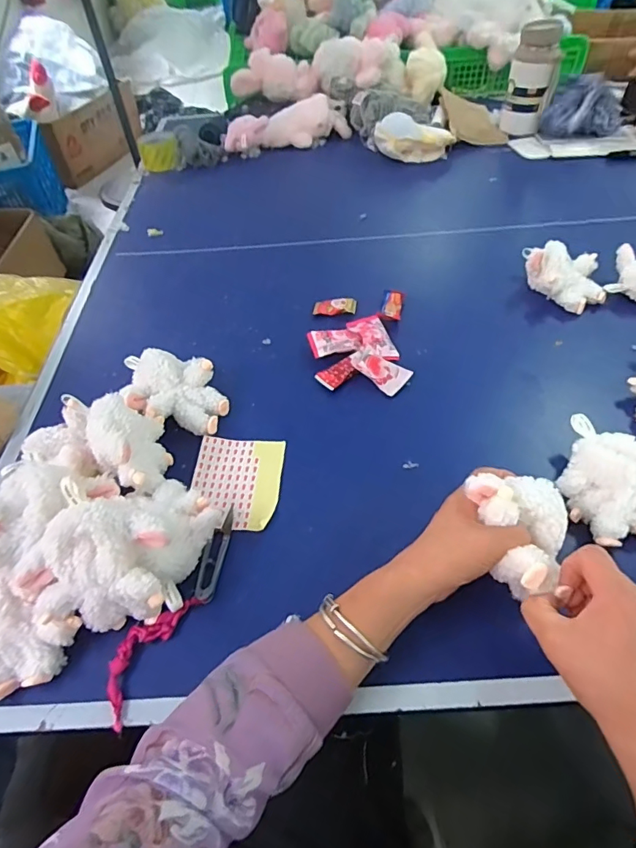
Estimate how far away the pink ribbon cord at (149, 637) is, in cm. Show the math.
Edges: (193, 598), (112, 729)
Real span: about 13.8 cm
Span in the image = sqrt((193 - 112)^2 + (729 - 598)^2) = 154 px
Focal length: about 490 px
Depth = focal length * real span / span in the image = 490 * 13.8 / 154 = 43.9 cm
